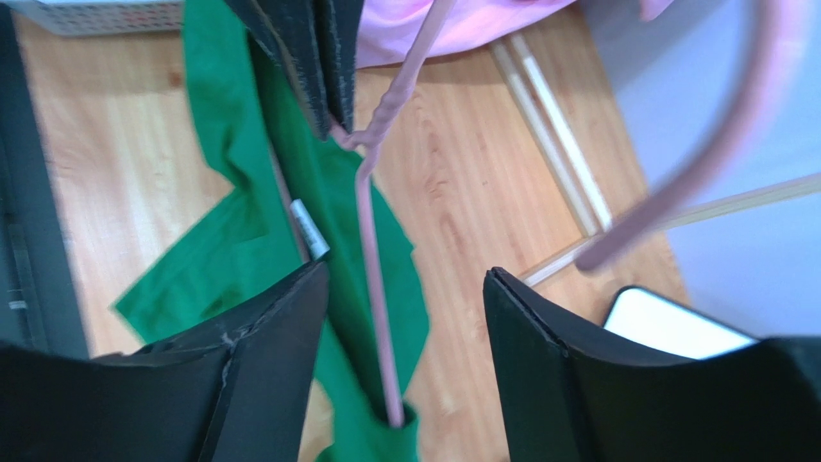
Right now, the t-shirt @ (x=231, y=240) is 0.302 meters from the gripper tips.
